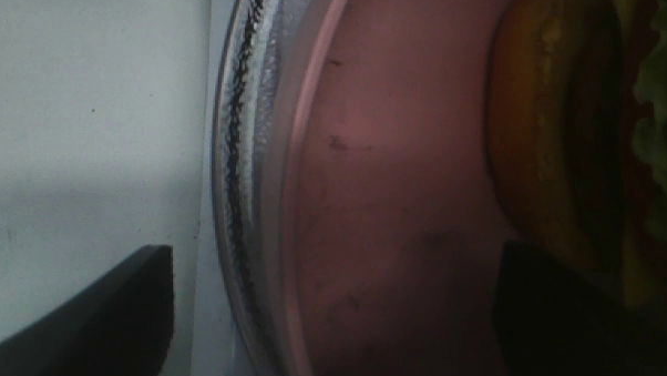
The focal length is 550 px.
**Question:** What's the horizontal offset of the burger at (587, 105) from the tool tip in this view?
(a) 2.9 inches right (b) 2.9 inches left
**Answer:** a

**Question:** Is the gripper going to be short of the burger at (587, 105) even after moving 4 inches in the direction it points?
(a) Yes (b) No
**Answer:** b

